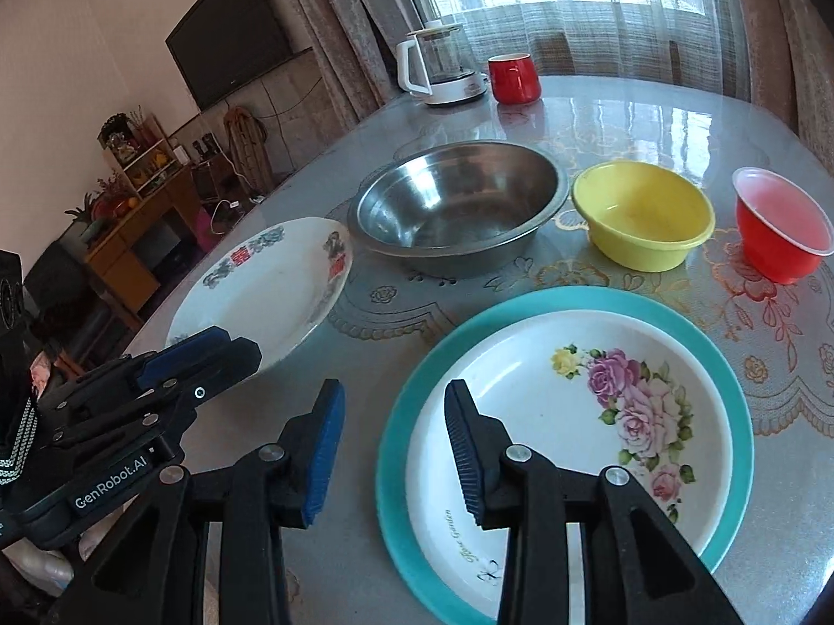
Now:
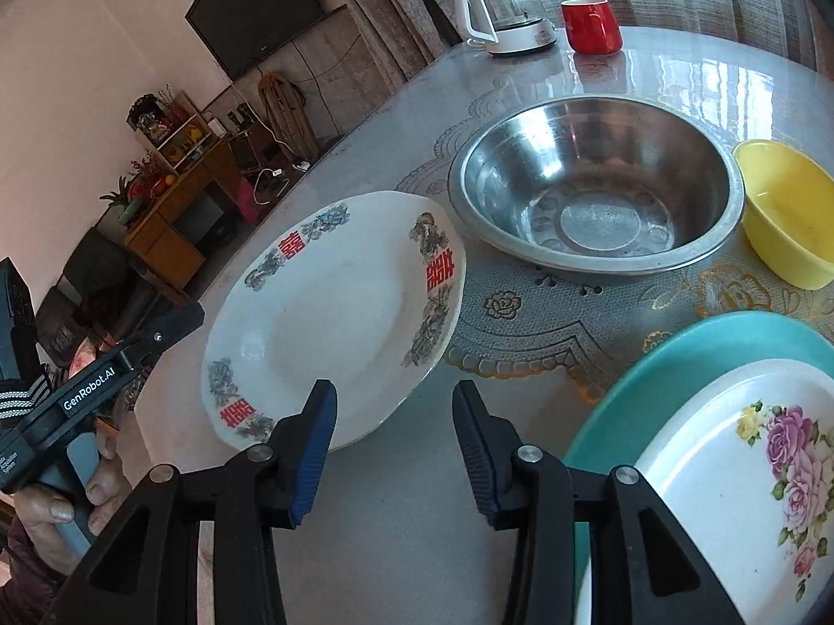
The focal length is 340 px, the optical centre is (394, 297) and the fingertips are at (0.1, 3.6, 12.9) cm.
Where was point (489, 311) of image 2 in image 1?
[373, 299]
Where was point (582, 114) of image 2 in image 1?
[455, 158]
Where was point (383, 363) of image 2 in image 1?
[295, 332]
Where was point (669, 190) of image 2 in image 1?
[524, 207]
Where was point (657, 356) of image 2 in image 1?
[483, 315]
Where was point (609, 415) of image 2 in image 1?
[440, 355]
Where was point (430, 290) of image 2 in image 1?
[328, 281]
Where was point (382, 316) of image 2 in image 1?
[298, 304]
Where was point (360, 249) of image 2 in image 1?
[288, 258]
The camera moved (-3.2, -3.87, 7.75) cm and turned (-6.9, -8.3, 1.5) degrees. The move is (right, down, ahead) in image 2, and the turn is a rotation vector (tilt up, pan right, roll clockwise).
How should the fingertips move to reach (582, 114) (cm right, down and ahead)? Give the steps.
Match in image 1: (455, 158)
Lens distortion: too large to triangulate
Estimated depth: about 18.1 cm
Right of the camera: about 12.9 cm
Down from the camera: about -12.5 cm
Offset = (right, down, depth) - fingertips = (12.9, -12.5, 18.1) - (0.1, 3.6, 12.9) = (12.8, -16.1, 5.2) cm
Between the fingers? no
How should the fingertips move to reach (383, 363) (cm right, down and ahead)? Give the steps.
Match in image 1: (295, 332)
Lens distortion: small
Corrected for the turn = (295, 332) rotated by (6.9, 8.3, -1.5) degrees = (347, 292)
Parallax in y = 292 - 363 = -71 px
Pixels from centre = 292 - 297 = -5 px
Depth = (focal length * move down - pixels from centre * move ahead) / parallax = (340 * (-3.87) - (-5) * 7.75) / (-71) = (-1315.8 - (-38.75)) / (-71) = -1277.05 / (-71) = 18.0 cm
Right of the camera = (x - centre x) * depth / focal length = (383 - 394) * 18.0 / 340 = -0.6 cm
Down from the camera = (y - centre y) * depth / focal length = (363 - 297) * 18.0 / 340 = 3.5 cm
Offset = (right, down, depth) - fingertips = (-0.6, 3.5, 18.0) - (0.1, 3.6, 12.9) = (-0.7, -0.1, 5.1) cm
Between the fingers? no
